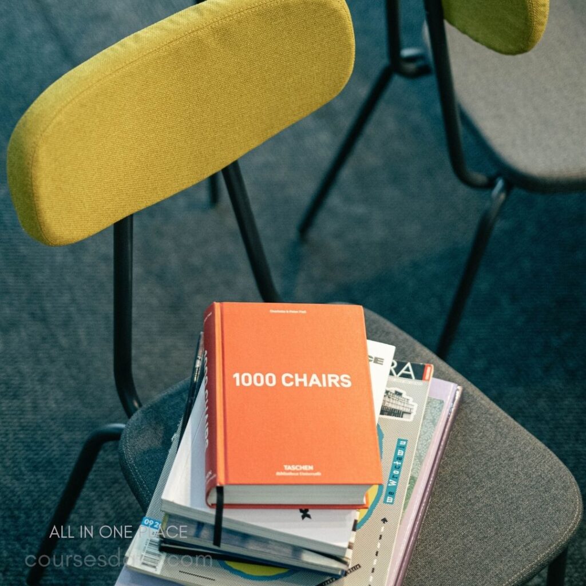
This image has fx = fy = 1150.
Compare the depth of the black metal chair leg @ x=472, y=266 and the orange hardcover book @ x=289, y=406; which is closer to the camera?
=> The orange hardcover book.
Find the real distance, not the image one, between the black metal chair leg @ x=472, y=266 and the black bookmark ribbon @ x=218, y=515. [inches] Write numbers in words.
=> Twenty-six inches.
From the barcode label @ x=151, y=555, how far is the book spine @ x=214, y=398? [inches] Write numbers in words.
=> Six inches.
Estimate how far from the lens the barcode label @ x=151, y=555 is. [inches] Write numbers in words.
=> Forty-one inches.
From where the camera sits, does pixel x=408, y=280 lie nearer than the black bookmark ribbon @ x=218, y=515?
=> No.
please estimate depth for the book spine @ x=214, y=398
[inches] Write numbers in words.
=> Forty-one inches.
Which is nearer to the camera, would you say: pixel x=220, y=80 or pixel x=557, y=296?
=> Pixel x=220, y=80.
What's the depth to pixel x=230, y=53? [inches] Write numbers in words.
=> Forty-four inches.
